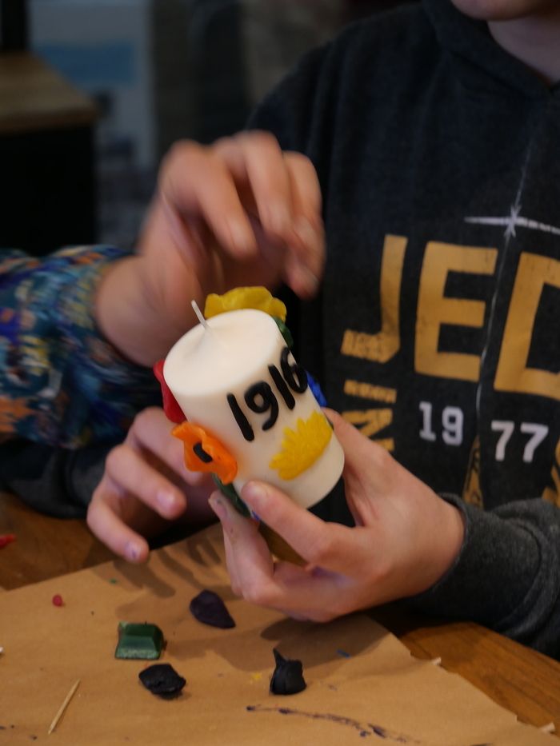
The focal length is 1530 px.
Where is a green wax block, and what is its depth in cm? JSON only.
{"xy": [139, 641], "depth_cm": 73.9}
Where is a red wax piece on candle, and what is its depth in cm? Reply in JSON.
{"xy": [168, 396], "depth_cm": 68.9}
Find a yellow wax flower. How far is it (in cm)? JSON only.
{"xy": [245, 302], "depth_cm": 71.2}
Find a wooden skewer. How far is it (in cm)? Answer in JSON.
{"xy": [63, 707], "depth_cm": 69.6}
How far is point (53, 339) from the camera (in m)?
0.896
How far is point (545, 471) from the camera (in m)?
0.933
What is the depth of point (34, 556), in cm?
83.9
